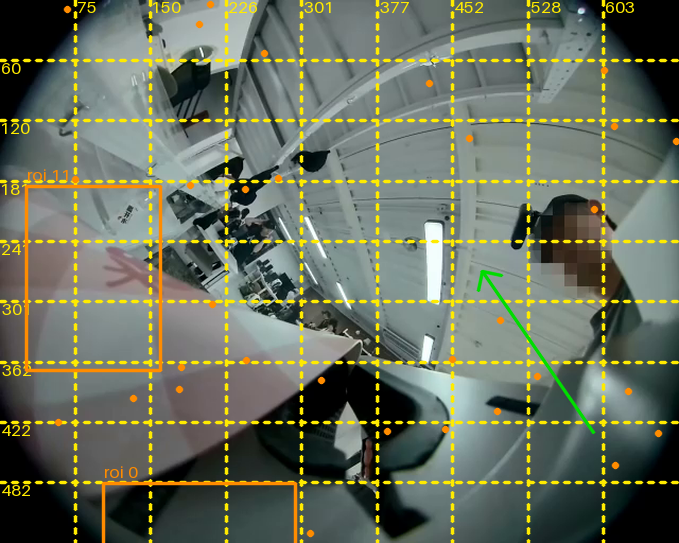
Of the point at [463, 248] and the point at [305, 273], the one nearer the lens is the point at [463, 248].
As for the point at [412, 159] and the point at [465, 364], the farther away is the point at [465, 364].
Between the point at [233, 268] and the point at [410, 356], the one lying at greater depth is the point at [410, 356].
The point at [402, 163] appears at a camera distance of 152 cm.
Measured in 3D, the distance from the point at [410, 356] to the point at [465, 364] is 141 cm.
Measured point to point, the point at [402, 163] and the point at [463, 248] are 113 cm apart.
